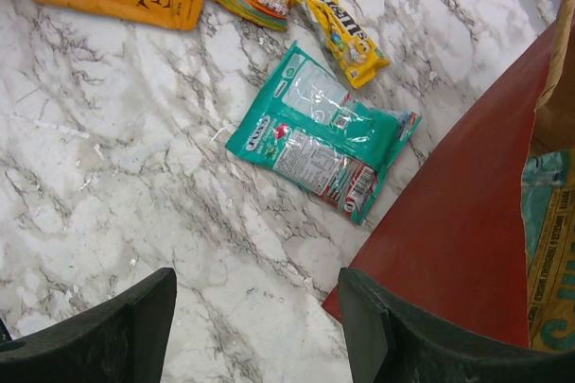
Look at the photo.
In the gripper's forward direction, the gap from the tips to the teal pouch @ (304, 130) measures 10 in.
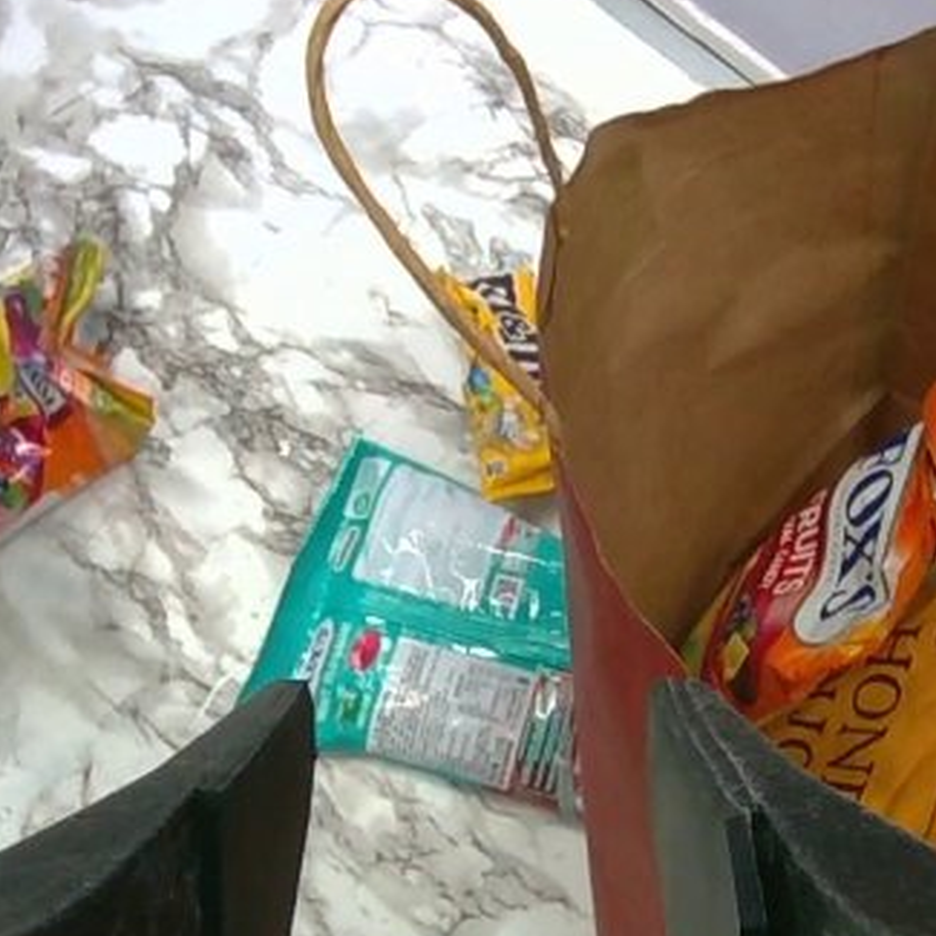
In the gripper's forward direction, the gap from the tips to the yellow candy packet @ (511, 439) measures 11 in.
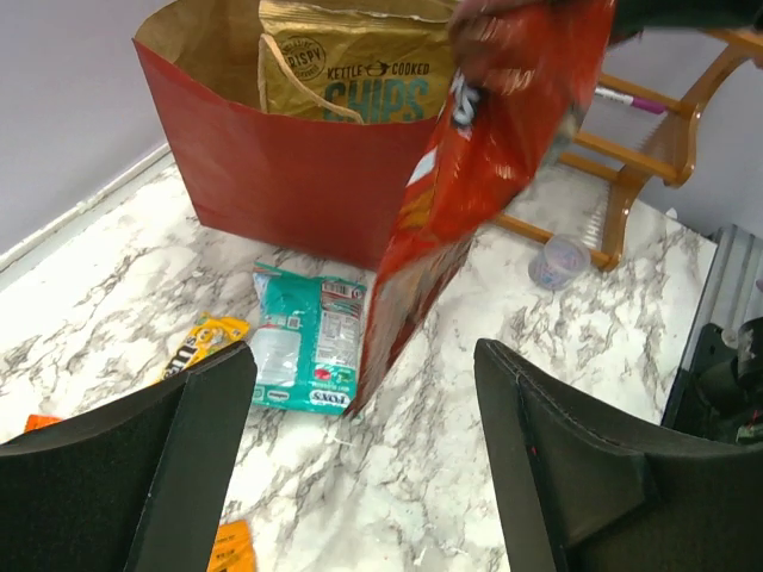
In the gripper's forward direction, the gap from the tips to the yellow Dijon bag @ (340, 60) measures 15 in.
